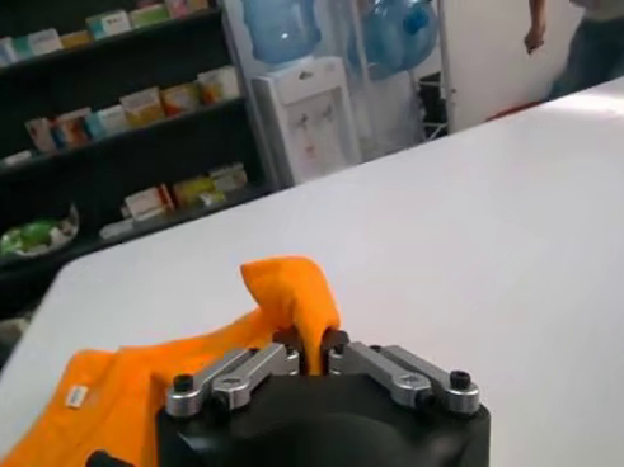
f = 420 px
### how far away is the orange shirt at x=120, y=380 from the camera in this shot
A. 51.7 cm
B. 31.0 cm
B

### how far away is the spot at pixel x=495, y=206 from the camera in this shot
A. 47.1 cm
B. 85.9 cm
A

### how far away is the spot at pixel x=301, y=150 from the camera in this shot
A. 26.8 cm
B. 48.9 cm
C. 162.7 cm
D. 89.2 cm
C

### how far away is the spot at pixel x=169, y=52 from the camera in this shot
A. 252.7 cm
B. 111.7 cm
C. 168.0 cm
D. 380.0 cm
C

